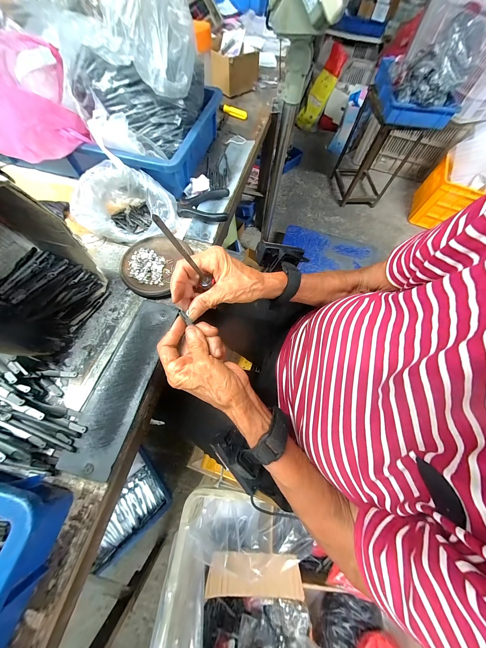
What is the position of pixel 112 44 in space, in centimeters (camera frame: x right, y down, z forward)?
(-18.8, -40.0, 29.4)

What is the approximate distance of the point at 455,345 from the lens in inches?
6.04

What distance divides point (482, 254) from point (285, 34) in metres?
0.612

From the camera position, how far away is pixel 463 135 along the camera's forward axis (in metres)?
1.213

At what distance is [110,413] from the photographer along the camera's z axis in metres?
0.241

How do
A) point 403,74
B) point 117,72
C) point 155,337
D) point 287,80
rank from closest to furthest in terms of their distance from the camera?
point 155,337, point 117,72, point 287,80, point 403,74

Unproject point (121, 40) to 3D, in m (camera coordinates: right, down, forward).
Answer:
(-0.168, -0.392, 0.283)

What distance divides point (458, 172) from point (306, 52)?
1.304 meters

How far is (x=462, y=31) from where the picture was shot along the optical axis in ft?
2.382

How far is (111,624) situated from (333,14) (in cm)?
124.0

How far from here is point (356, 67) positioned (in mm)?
1512

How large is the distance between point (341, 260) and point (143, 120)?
960 millimetres

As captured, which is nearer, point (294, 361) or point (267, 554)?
point (294, 361)

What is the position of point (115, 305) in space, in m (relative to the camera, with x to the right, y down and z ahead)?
(-0.194, -0.028, 0.311)

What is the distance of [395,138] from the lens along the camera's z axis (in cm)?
135.2

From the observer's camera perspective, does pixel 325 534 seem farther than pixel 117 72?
No

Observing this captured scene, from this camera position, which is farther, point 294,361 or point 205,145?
point 205,145

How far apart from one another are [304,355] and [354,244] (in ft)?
3.446

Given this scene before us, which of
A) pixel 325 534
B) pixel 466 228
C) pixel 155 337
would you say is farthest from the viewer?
pixel 155 337

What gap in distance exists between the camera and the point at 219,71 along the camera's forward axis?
52.3 centimetres

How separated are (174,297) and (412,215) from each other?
66.67 inches

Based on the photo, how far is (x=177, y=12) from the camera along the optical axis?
0.300 m

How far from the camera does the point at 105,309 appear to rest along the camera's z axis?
1.007ft
